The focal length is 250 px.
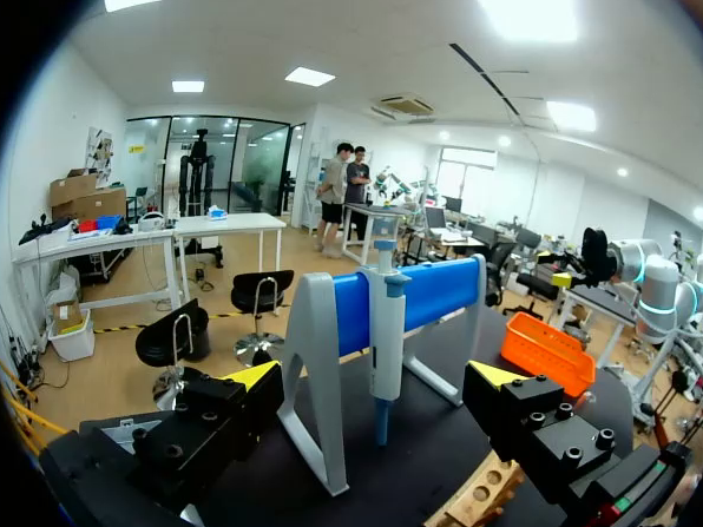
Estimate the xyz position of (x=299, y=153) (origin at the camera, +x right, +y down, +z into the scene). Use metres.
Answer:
(-1.222, -2.488, 5.232)

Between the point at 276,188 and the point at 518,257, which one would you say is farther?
the point at 276,188

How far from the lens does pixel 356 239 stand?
4.50 m

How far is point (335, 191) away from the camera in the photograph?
128.68 inches

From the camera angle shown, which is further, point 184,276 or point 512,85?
point 512,85

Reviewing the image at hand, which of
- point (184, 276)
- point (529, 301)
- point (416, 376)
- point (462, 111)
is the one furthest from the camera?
point (462, 111)

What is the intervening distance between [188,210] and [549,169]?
19.959 ft

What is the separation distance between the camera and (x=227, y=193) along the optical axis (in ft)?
16.26

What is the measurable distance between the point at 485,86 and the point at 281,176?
185.06 inches

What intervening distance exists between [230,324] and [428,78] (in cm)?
341.1

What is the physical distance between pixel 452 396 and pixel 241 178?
578.9 cm

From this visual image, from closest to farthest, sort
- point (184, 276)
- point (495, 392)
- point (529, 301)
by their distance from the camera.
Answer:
point (495, 392)
point (184, 276)
point (529, 301)

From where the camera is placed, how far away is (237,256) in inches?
120.85

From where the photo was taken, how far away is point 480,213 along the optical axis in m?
5.16

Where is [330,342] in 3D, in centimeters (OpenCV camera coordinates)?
(-1.7, 6.1, 18.8)

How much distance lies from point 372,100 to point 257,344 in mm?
4143

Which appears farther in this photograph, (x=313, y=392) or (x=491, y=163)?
(x=491, y=163)

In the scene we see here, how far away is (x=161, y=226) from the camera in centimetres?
122.6

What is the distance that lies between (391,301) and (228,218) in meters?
1.83

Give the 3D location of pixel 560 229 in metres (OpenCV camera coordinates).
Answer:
(4.042, -0.730, 3.596)

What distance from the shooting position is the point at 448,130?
167.56 inches

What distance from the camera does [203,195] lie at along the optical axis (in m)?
2.56

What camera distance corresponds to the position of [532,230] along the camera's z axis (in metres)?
4.11
